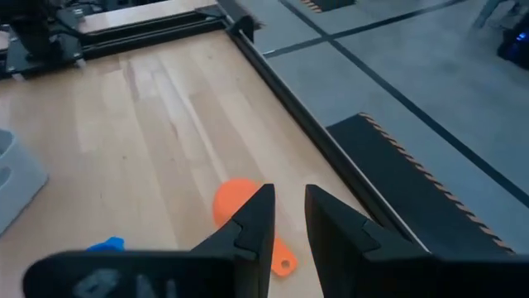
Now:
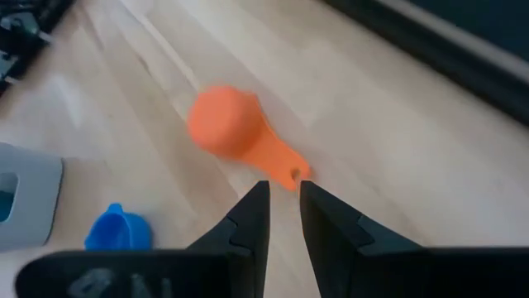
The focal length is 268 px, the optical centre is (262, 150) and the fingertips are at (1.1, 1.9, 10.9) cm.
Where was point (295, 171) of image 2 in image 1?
[286, 262]
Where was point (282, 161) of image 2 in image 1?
[278, 252]
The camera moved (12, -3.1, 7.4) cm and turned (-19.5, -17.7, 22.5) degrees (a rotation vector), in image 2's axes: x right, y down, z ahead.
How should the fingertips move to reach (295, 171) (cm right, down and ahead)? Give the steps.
In image 1: (286, 262)
Lens distortion: small
With the camera's turn undone = (286, 262) rotated by (19.5, 17.7, -22.5) degrees = (394, 138)
Shift in x = 394 − 295 = 99 px
Pixels from centre = 394 − 262 = 132 px
Depth = (focal length × move right − pixels from centre × move ahead) ÷ shift = (268 × 12 − 132 × 7.4) ÷ 99 = (3216 − 976.8) ÷ 99 = 2239.2 ÷ 99 = 22.6 cm
Right of the camera = (x − centre x) × depth ÷ focal length = (295 − 262) × 22.6 ÷ 268 = 2.8 cm
Down from the camera = (y − centre y) × depth ÷ focal length = (171 − 150) × 22.6 ÷ 268 = 1.8 cm
Offset = (right, down, depth) − fingertips = (2.8, 1.8, 22.6) − (1.1, 1.9, 10.9) = (1.7, -0.1, 11.7) cm
Between the fingers? no
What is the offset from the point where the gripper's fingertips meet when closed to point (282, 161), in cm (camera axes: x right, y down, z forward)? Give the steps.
In image 1: (278, 252)
Lens distortion: small
With the camera's turn undone = (278, 252) rotated by (19.5, 17.7, -22.5) degrees = (382, 132)
Shift in x = 382 − 282 = 100 px
Pixels from centre = 382 − 262 = 120 px
Depth = (focal length × move right − pixels from centre × move ahead) ÷ shift = (268 × 12 − 120 × 7.4) ÷ 100 = (3216 − 888) ÷ 100 = 2328 ÷ 100 = 23.3 cm
Right of the camera = (x − centre x) × depth ÷ focal length = (282 − 262) × 23.3 ÷ 268 = 1.7 cm
Down from the camera = (y − centre y) × depth ÷ focal length = (161 − 150) × 23.3 ÷ 268 = 1.0 cm
Offset = (right, down, depth) − fingertips = (1.7, 1.0, 23.3) − (1.1, 1.9, 10.9) = (0.6, -0.9, 12.4) cm
Between the fingers? no
